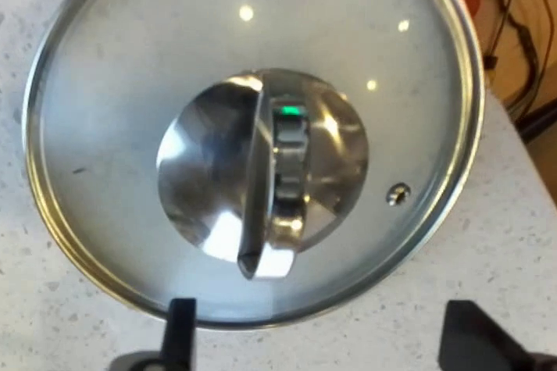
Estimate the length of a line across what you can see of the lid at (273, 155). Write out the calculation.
Real span ≈ 17.3 cm
Edges: (26, 155), (474, 155)
Span in the image = 474 − 26 = 448 px
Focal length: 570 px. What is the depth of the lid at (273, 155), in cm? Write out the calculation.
Depth = focal length × real span ÷ span in the image = 570 × 17.3 ÷ 448 = 22.0 cm
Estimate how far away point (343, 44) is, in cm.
20.7
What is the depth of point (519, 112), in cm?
39.8
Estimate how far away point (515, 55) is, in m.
0.375
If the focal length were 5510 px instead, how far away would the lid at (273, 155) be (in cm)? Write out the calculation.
Depth = focal length × real span ÷ span in the image = 5510 × 17.3 ÷ 448 = 212.8 cm
